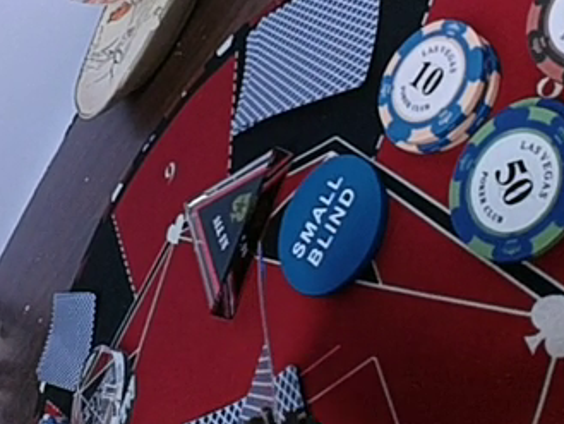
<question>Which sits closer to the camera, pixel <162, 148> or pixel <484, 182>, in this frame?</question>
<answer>Pixel <484, 182></answer>
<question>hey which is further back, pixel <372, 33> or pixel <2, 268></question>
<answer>Pixel <2, 268></answer>
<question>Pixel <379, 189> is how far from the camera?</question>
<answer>17.7 centimetres</answer>
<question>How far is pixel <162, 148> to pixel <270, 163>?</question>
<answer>13.2 centimetres</answer>
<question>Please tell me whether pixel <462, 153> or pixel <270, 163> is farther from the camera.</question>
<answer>Pixel <270, 163></answer>
